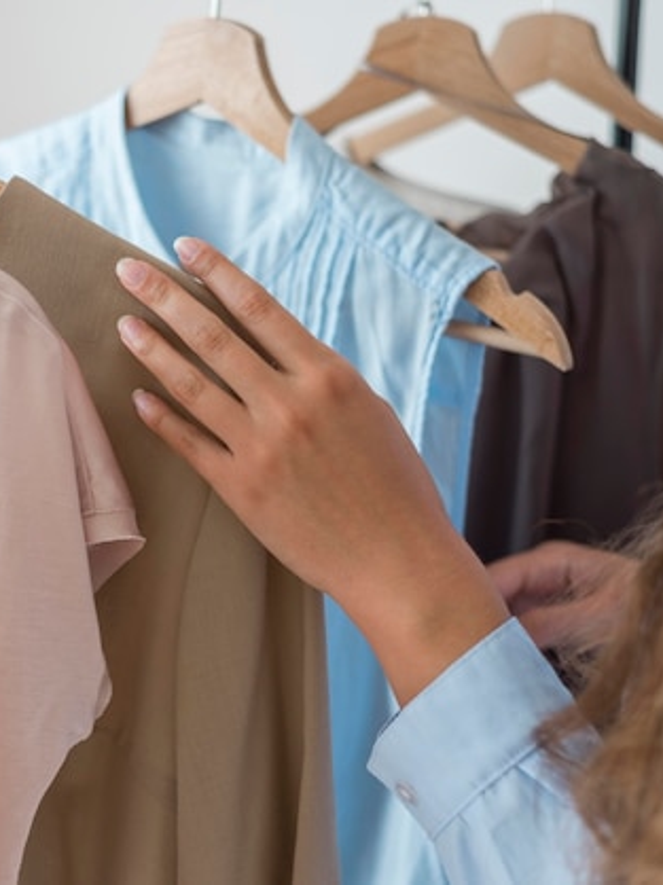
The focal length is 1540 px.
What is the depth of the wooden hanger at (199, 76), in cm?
85.9
